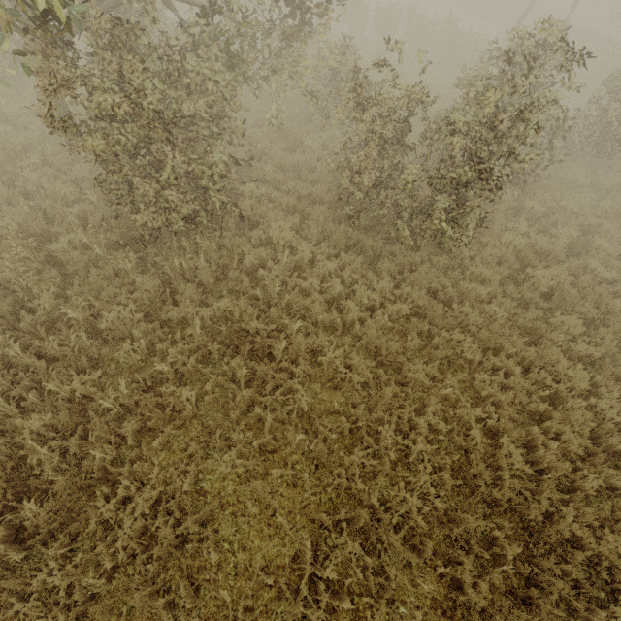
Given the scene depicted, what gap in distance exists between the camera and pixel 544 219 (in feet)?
31.4

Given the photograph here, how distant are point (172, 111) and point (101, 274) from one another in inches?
124

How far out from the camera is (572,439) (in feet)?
16.4

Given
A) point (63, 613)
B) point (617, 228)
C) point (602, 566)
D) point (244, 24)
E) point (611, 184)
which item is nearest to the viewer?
point (63, 613)

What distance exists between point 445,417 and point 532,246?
613 centimetres

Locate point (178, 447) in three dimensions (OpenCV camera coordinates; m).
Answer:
(-2.00, 2.07, 4.68)

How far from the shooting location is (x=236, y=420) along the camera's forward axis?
5.02m

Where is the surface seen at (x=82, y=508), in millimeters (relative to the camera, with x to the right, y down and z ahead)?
(-2971, 2591, 4055)

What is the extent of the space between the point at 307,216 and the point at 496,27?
3406 cm

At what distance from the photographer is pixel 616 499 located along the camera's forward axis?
4715 millimetres

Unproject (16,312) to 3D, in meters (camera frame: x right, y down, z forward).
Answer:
(-5.36, 0.04, 5.67)

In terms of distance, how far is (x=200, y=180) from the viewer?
608 cm

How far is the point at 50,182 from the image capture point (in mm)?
7707

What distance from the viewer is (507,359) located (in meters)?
6.36

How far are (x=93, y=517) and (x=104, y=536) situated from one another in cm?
31

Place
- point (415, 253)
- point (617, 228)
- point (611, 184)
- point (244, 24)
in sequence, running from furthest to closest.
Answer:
point (611, 184) → point (617, 228) → point (415, 253) → point (244, 24)

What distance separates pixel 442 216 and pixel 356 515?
472 centimetres

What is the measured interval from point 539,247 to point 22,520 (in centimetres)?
1104

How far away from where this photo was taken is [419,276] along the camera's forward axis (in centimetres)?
689

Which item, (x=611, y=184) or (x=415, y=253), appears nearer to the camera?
(x=415, y=253)

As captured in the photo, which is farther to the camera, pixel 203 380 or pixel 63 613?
pixel 203 380

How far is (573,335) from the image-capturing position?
658 centimetres

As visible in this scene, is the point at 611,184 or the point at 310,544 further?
the point at 611,184
